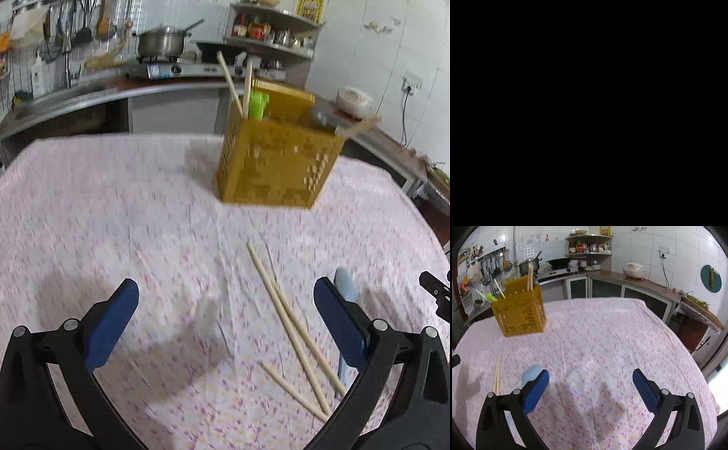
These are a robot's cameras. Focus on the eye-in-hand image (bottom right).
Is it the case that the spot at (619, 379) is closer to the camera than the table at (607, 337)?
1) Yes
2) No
1) Yes
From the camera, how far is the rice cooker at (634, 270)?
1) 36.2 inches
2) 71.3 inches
1) 36.2 inches
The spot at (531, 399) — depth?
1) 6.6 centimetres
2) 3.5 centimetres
1) 6.6 centimetres
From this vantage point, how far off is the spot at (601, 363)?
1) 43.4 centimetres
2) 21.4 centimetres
2) 21.4 centimetres
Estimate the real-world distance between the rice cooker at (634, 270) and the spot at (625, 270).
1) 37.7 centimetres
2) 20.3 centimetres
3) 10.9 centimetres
3) 10.9 centimetres
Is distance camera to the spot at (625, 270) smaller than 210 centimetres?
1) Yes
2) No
1) Yes
